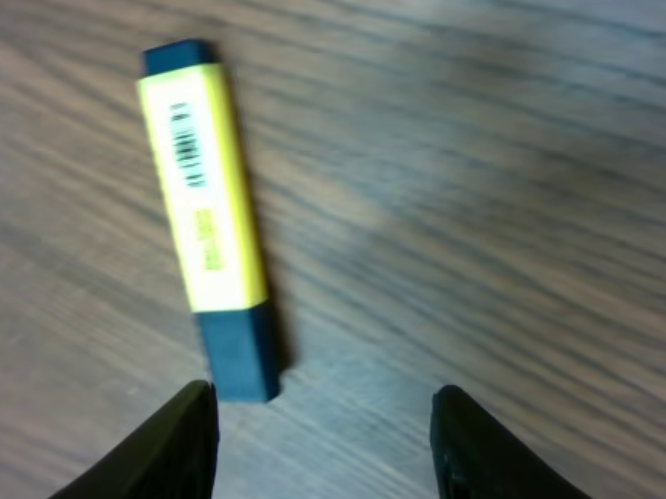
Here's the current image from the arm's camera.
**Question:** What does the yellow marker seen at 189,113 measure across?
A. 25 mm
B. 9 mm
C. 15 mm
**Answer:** A.

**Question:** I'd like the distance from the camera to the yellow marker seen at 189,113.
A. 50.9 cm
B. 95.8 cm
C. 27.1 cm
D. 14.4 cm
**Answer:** D.

